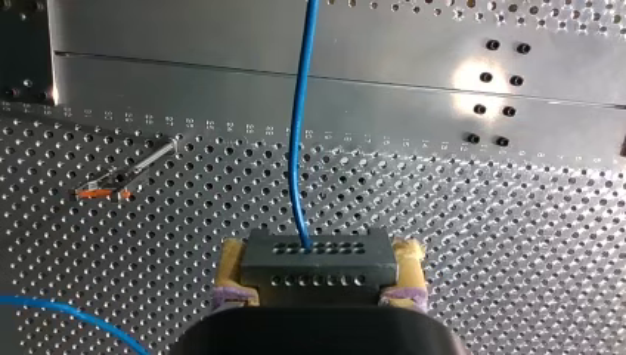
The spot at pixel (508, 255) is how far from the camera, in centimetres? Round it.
50
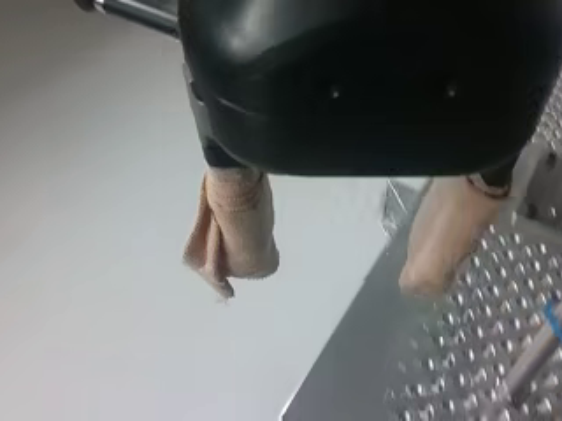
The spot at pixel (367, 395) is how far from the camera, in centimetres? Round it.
31
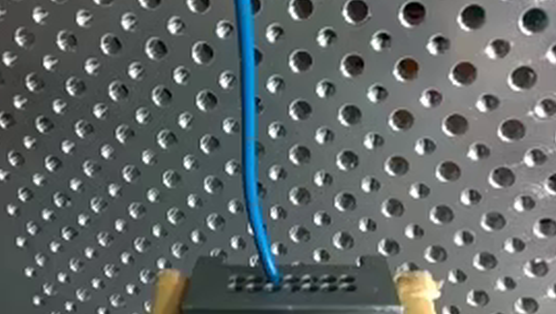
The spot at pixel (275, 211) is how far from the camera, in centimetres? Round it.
28
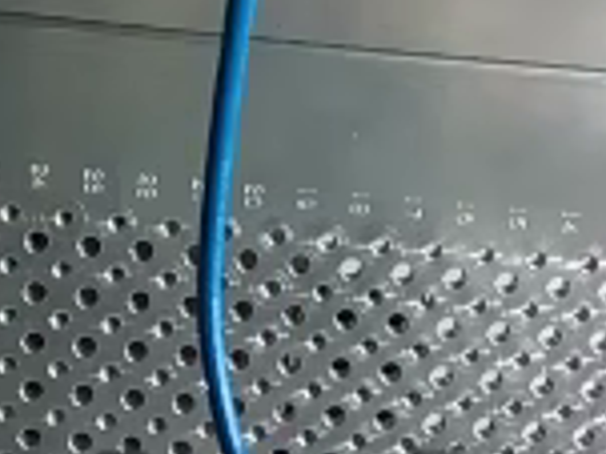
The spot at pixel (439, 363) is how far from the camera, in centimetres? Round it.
47
